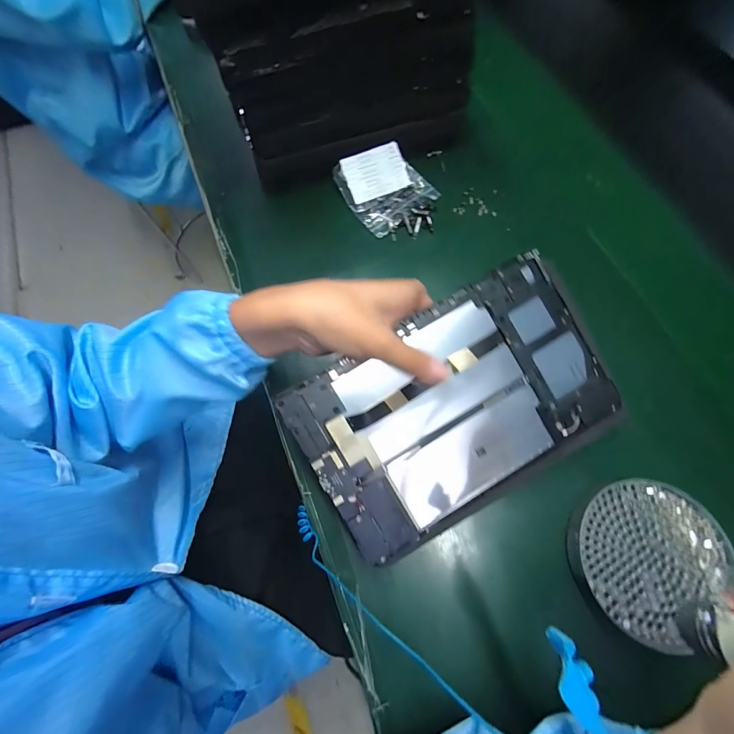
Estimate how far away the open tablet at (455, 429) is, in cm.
27.9
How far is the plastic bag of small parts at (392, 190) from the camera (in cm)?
40.5
